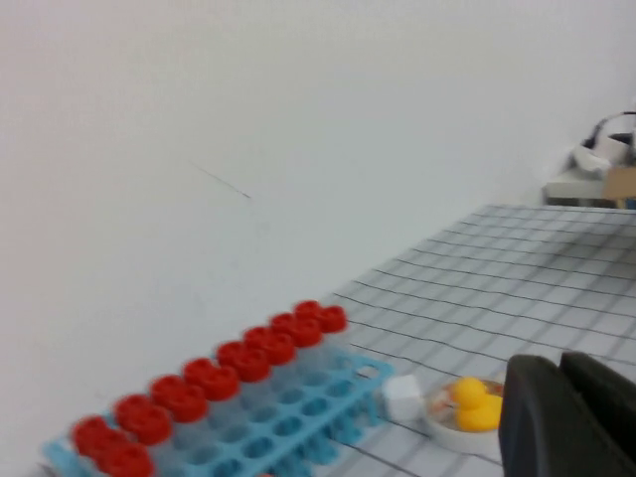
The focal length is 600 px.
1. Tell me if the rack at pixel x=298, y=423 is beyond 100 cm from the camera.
Nope.
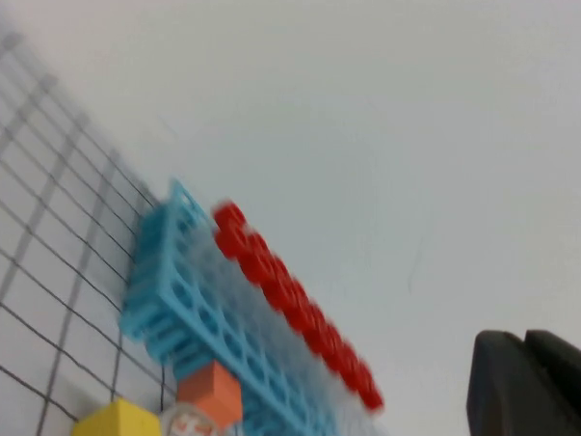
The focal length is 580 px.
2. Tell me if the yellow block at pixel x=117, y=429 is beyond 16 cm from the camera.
Yep.
